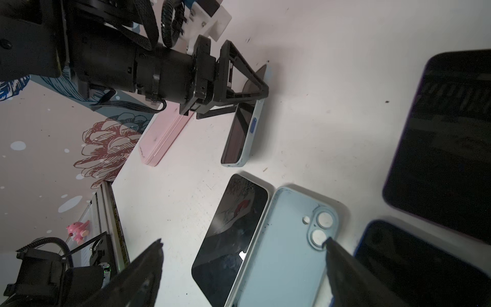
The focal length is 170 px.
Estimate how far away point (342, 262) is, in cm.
7.9
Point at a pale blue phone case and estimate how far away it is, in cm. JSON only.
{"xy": [283, 274], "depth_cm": 18.3}
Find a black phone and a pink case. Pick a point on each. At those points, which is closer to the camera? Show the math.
Black phone: at (438, 178), depth ≈ 13.9 cm
Pink case: at (159, 136), depth ≈ 38.9 cm
Compare the depths: 13.9 < 38.9
Closer: black phone
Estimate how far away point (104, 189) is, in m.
0.538
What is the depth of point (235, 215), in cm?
23.2
